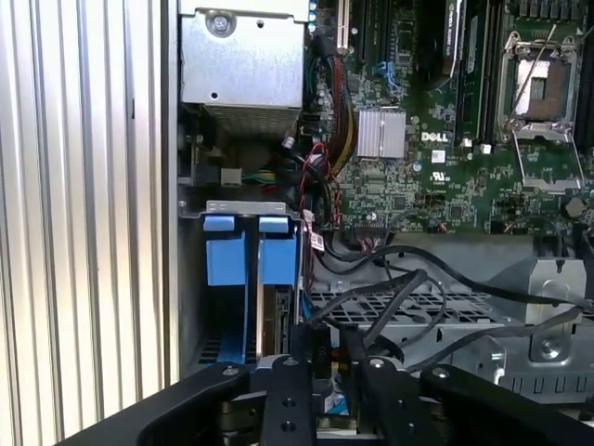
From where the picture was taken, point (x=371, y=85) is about 34 cm away.
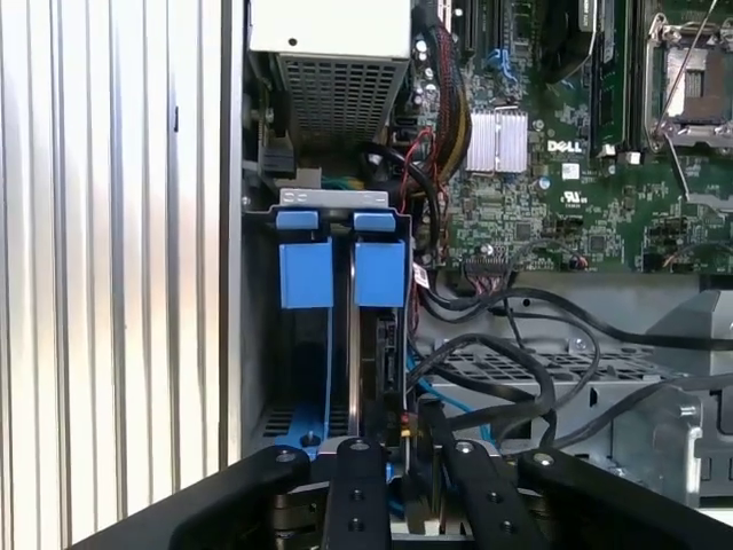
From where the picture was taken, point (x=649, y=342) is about 30 cm away.
